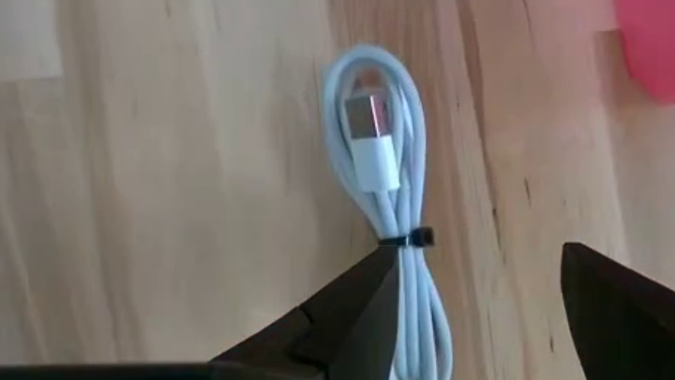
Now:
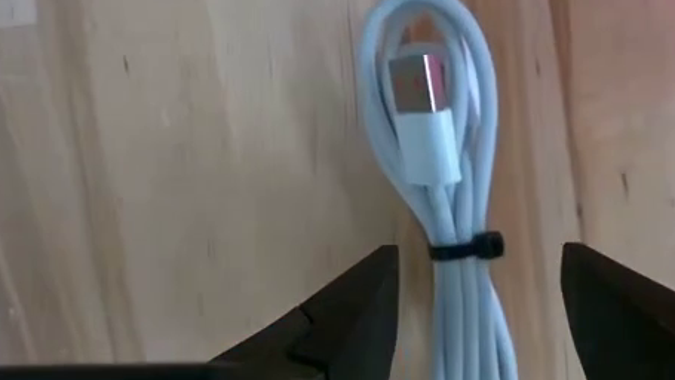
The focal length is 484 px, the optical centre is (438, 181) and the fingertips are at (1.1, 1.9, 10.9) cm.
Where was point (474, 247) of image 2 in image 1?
[412, 239]
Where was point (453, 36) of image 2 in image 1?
[392, 82]
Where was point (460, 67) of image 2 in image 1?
[397, 104]
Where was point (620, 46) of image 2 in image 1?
[519, 87]
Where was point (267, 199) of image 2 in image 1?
[249, 211]
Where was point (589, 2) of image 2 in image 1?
[494, 55]
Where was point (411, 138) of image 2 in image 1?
[362, 157]
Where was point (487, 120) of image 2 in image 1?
[418, 142]
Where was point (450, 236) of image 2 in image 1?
[393, 231]
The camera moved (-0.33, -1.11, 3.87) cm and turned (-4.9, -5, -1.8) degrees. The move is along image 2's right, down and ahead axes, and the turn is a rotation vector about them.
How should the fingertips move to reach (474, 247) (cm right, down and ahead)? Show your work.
Same point in image 1: (412, 239)
Lens distortion: small
Corrected for the turn = (412, 239) rotated by (4.9, 5, 1.8) degrees = (453, 197)
Shift in y = 197 - 247 = -50 px
Pixels from centre = 197 - 181 = 16 px
Depth = (focal length * move down - pixels from centre * move ahead) / shift = (484 * (-1.11) - 16 * 3.87) / (-50) = (-537.24 - 61.92) / (-50) = -599.16 / (-50) = 12.0 cm
Right of the camera = (x - centre x) * depth / focal length = (474 - 438) * 12.0 / 484 = 0.9 cm
Down from the camera = (y - centre y) * depth / focal length = (247 - 181) * 12.0 / 484 = 1.6 cm
From the fingertips = (right, down, depth) - fingertips = (0.9, 1.6, 12.0) - (1.1, 1.9, 10.9) = (-0.2, -0.3, 1.1) cm
Between the fingers? maybe
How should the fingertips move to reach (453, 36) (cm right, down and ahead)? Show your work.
Same point in image 1: (392, 82)
Lens distortion: small
Corrected for the turn = (392, 82) rotated by (4.9, 5, 1.8) degrees = (438, 38)
Shift in x = 438 - 453 = -15 px
Pixels from centre = 438 - 438 = 0 px
Depth = (focal length * move right - pixels from centre * move ahead) / shift = (484 * (-0.33) - 0 * 3.87) / (-15) = (-159.72 - 0) / (-15) = -159.72 / (-15) = 10.6 cm
Right of the camera = (x - centre x) * depth / focal length = (453 - 438) * 10.6 / 484 = 0.3 cm
Down from the camera = (y - centre y) * depth / focal length = (36 - 181) * 10.6 / 484 = -3.2 cm
From the fingertips = (right, down, depth) - fingertips = (0.3, -3.2, 10.6) - (1.1, 1.9, 10.9) = (-0.8, -5.1, -0.3) cm
Between the fingers? no
